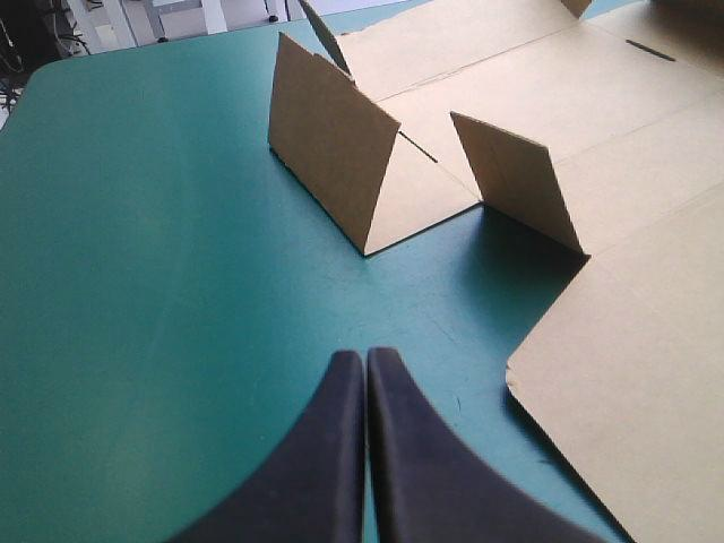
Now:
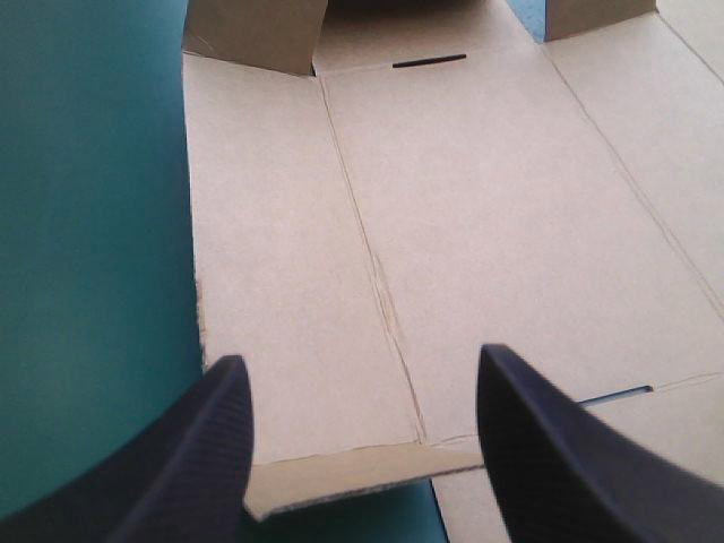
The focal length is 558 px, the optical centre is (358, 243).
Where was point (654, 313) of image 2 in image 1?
out of view
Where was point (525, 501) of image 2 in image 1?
on the gripper
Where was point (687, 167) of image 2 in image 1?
out of view
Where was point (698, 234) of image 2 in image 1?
out of view
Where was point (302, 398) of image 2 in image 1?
hidden
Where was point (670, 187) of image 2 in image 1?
out of view
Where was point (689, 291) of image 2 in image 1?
out of view
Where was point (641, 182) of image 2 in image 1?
out of view
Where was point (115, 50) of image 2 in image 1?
[232, 144]
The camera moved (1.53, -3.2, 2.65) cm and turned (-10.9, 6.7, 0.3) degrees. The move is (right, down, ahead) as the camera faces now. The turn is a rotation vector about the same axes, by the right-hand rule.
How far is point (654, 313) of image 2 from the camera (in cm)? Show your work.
Same point in image 1: out of view, so can't triangulate
Depth ≈ 30.4 cm
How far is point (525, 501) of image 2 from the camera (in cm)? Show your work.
Same point in image 1: it moves with the camera, so can't triangulate
Depth ≈ 9.2 cm
